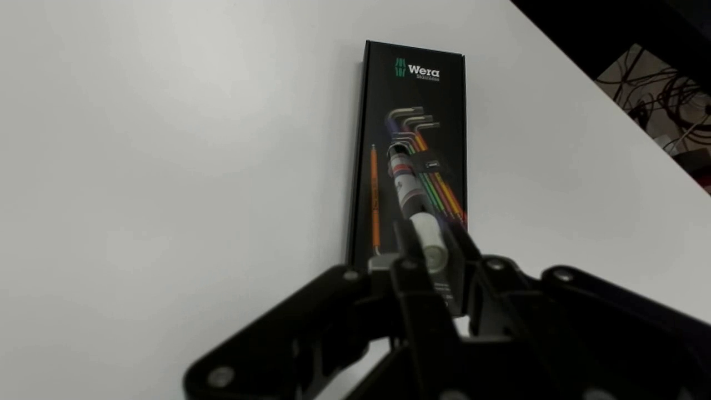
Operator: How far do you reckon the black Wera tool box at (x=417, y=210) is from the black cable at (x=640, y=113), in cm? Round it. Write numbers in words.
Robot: One hundred fifty-one centimetres.
